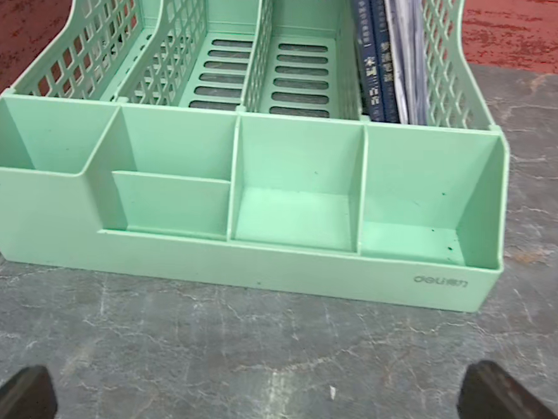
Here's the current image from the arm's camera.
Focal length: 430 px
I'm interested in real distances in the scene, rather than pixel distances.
> What's the length of the vector from pixel (x=56, y=28) to pixel (x=19, y=155)?
From pixel (x=56, y=28) to pixel (x=19, y=155) it is 23.5 cm.
> Camera distance of pixel (x=19, y=155)?
The estimated depth of pixel (x=19, y=155) from the camera is 29.8 cm.
> How far from the camera would you say pixel (x=16, y=217) is?
From the viewpoint of this photo, pixel (x=16, y=217) is 26.2 cm away.
> Depth check: which is nearer the camera, pixel (x=382, y=211) or pixel (x=56, y=28)?
The nearer to the camera, of pixel (x=382, y=211) and pixel (x=56, y=28), is pixel (x=382, y=211).
> Can you tell how far pixel (x=369, y=26) is from the camera?
Along the camera's viewing axis, pixel (x=369, y=26) is 22.3 cm out.
> Checking: how far is pixel (x=209, y=346) from my camera right now?
The estimated depth of pixel (x=209, y=346) from the camera is 27.2 cm.
> What is the true 3D distance from pixel (x=209, y=346) to pixel (x=369, y=26)?
distance from pixel (x=209, y=346) to pixel (x=369, y=26) is roughly 19.8 cm
